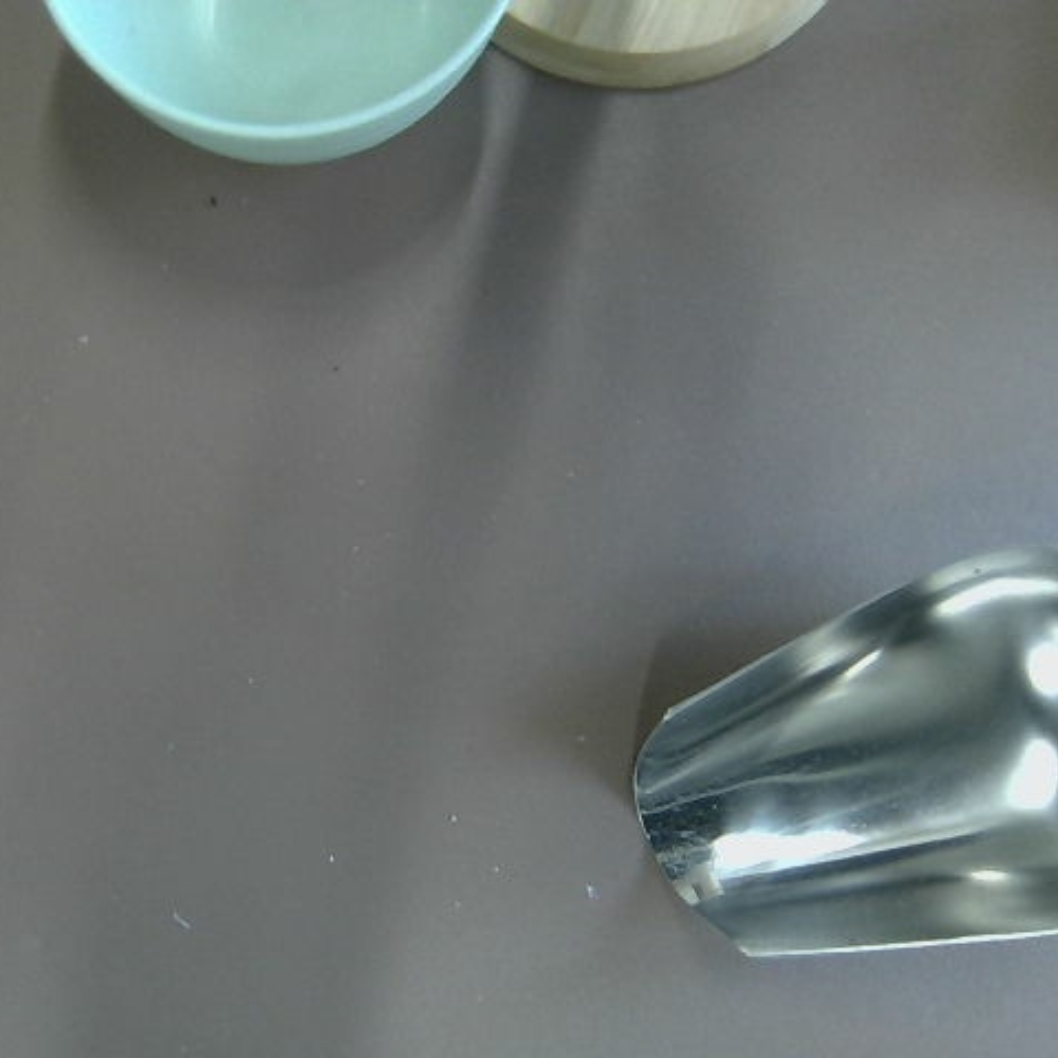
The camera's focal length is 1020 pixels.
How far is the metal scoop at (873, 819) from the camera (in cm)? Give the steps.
True span: about 9.8 cm
Edge pixels: (859, 606), (883, 949)
Apparent span = sqrt((883 - 859)^2 + (949 - 606)^2) = 344 px
Depth = focal length * true span / apparent span = 1020 * 9.8 / 344 = 29.1 cm
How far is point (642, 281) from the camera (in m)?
0.314
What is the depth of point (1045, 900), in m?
0.284
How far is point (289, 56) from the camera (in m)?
0.317
